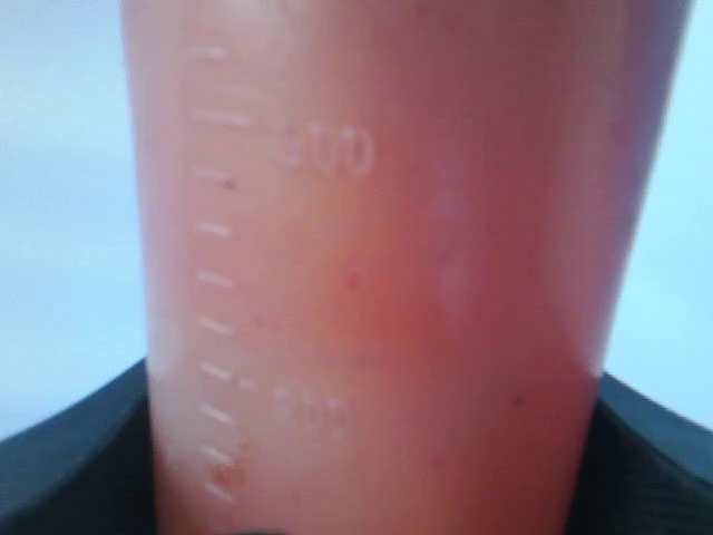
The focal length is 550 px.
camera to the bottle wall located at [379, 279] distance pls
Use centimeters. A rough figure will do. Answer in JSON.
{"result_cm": 6}
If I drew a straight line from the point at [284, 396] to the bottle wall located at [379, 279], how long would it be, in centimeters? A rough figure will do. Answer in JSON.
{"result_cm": 2}
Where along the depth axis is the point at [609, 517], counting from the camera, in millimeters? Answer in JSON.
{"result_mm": 83}
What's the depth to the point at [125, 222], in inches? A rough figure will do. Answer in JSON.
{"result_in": 16}
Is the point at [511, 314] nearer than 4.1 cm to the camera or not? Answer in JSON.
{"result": false}
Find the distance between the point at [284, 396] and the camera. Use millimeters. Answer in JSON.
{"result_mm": 70}
